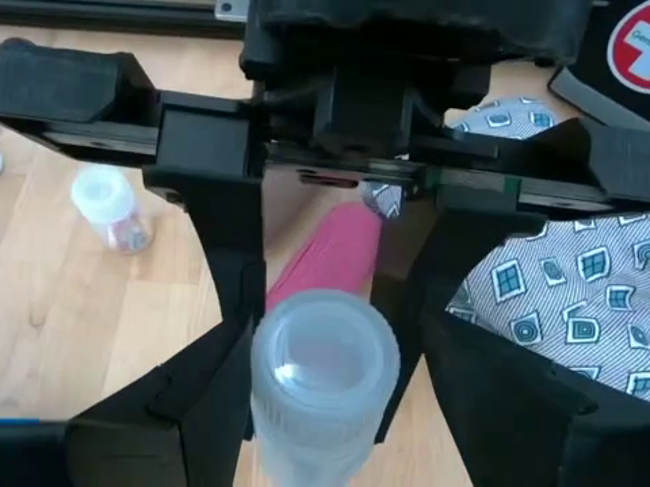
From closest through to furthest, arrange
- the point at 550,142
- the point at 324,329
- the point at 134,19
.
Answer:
the point at 324,329
the point at 550,142
the point at 134,19

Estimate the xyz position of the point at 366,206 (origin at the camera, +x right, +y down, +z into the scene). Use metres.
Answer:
(0.026, -0.024, 0.285)

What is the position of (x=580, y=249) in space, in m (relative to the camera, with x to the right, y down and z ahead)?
(0.145, 0.004, 0.256)

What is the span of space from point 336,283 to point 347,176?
133mm

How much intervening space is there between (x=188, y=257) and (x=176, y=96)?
203 mm

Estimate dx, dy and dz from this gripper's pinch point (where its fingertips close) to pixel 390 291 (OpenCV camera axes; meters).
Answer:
(0.015, -0.007, 0.016)

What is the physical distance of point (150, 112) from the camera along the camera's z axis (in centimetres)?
10.4

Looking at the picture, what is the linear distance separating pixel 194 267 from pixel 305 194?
89mm

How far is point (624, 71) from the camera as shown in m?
0.325

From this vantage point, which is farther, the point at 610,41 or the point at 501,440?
the point at 610,41

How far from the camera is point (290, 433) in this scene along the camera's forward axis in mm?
91

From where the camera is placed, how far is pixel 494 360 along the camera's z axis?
7.7 centimetres

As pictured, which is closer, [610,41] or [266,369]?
[266,369]

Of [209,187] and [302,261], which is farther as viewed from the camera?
[302,261]

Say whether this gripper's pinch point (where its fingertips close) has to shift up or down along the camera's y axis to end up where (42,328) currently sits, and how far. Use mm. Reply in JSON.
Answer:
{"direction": "down", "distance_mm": 33}

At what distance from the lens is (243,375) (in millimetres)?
88

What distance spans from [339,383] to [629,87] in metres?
0.353

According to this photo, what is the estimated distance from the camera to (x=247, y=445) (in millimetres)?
245

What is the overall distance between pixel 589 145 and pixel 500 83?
0.999 feet

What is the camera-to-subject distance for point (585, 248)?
0.257 metres

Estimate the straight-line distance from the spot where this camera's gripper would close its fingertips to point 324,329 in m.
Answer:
0.015

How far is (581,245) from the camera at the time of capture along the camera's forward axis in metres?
0.257

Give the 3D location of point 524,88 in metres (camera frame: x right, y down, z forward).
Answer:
(0.167, -0.130, 0.378)

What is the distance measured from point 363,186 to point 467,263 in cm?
18.3

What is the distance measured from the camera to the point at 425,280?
11.6 cm

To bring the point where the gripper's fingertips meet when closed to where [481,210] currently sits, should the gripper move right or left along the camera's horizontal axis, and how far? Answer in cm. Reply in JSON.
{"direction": "right", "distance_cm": 3.2}

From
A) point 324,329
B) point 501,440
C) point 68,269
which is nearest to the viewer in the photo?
point 501,440
